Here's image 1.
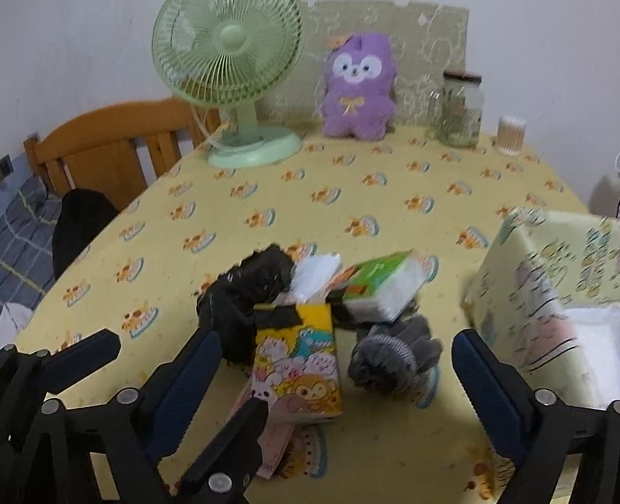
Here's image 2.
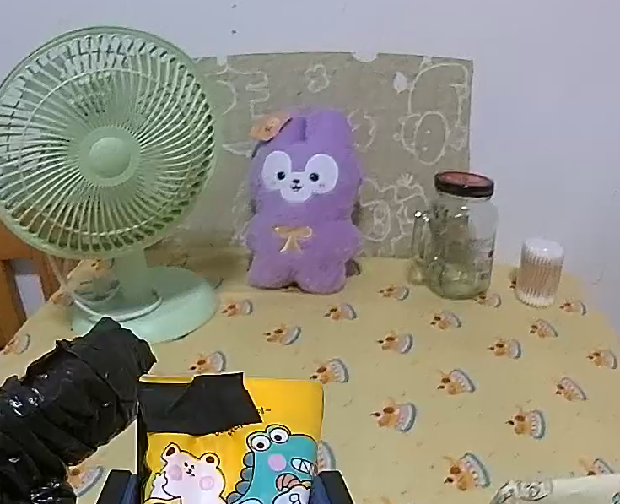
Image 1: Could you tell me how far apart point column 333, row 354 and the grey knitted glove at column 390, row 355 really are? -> Around 3.4 centimetres.
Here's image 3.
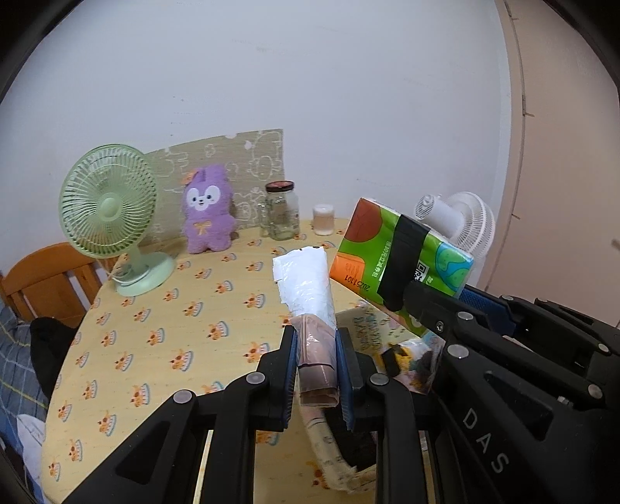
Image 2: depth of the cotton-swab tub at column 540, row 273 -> It's about 58.6 centimetres away.
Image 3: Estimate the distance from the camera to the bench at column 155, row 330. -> Around 33.9 centimetres.
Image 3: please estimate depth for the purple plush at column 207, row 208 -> It's 51.9 centimetres away.
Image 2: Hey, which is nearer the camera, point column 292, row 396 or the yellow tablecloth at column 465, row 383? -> I'd say point column 292, row 396.
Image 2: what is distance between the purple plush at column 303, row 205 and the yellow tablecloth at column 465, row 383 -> roughly 26.8 centimetres
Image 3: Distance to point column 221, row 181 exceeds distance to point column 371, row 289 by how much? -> Depth difference is 39.9 centimetres.
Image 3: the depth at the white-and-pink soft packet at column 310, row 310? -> Close to 11.9 centimetres.
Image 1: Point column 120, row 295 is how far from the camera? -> 27.0 centimetres from the camera.
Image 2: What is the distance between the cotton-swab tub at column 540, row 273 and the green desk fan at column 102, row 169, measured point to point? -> The distance is about 48.9 centimetres.
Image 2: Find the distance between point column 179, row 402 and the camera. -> It's 12.0 centimetres away.
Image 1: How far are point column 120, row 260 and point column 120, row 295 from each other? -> It's about 6.1 centimetres.
